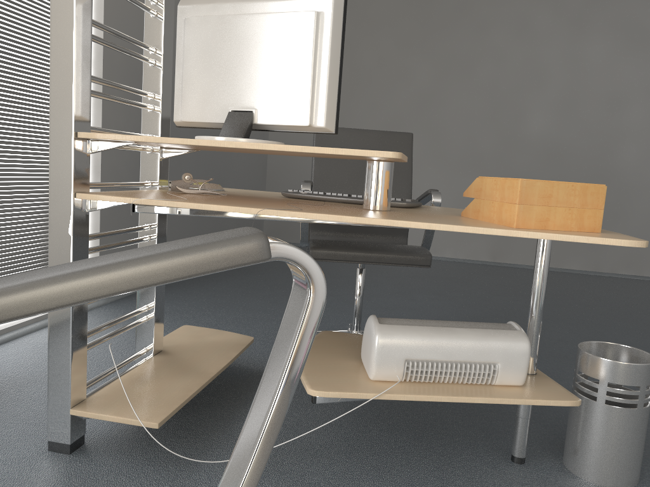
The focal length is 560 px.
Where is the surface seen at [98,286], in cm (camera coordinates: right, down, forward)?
(-15, 3, 36)

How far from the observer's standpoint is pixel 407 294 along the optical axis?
400 centimetres

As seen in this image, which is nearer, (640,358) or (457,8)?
(640,358)

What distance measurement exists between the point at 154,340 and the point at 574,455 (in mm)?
1414

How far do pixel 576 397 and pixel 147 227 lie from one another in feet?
4.69

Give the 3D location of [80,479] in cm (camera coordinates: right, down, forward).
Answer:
(-63, 61, 146)

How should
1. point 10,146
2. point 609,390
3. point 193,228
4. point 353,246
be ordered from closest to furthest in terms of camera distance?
point 609,390
point 353,246
point 10,146
point 193,228

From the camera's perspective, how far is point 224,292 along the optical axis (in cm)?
366

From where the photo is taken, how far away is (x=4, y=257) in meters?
2.52

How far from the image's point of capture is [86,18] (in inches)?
57.4

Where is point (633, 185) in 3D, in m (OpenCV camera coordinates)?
(2.96, -0.56, 5.41)

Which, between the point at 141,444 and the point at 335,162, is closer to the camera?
the point at 141,444

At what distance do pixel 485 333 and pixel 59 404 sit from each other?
1183 millimetres

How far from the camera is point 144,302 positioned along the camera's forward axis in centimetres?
199

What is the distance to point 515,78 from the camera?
550cm

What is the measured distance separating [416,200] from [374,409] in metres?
0.76

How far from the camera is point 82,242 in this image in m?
1.53

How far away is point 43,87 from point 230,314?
1474mm

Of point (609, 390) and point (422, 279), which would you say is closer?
point (609, 390)

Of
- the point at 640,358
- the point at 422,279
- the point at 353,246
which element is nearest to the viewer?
the point at 640,358

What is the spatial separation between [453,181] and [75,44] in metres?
4.71

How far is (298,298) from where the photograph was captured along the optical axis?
1.48 ft

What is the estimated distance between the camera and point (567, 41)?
5374 mm
